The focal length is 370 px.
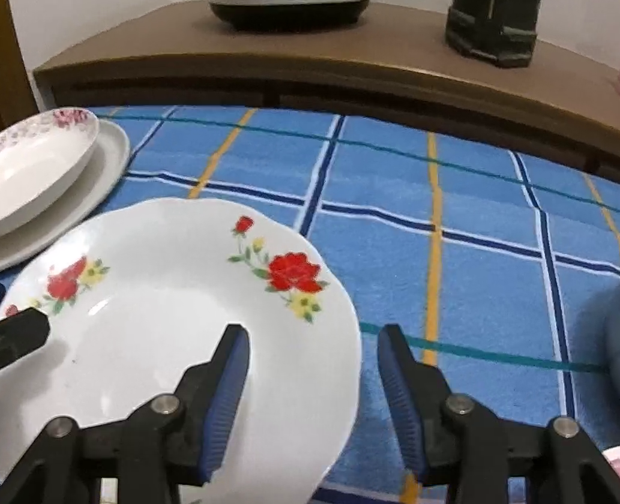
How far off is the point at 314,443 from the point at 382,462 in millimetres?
36

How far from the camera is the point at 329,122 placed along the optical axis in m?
0.299

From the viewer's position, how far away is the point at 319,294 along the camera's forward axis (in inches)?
6.13

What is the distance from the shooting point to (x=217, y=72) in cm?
33.3

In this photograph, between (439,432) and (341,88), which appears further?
(341,88)

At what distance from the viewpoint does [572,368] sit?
0.153m

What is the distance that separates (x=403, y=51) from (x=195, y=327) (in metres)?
0.326

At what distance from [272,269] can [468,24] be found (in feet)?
1.137

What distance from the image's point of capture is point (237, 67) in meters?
0.325

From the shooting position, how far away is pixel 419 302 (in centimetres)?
18.2

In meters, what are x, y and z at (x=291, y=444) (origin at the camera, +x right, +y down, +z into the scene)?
(-0.006, 0.068, 0.117)

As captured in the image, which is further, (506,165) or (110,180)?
(506,165)

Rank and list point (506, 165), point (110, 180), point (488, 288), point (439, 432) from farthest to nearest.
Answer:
point (506, 165) → point (110, 180) → point (488, 288) → point (439, 432)

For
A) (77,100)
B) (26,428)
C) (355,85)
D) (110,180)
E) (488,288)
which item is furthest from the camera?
(77,100)

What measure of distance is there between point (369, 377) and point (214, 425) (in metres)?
0.091

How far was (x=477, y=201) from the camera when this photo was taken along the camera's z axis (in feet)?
0.753

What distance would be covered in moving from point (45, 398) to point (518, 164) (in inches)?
14.22

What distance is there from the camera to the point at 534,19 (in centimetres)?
29.5

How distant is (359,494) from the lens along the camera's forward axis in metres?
0.120

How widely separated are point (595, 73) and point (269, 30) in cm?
50.6

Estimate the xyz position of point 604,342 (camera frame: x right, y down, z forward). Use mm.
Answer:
(173, 55, 160)

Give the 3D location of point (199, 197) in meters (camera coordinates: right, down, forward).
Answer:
(-0.073, -0.036, 0.234)

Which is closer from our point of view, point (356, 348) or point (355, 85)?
point (356, 348)
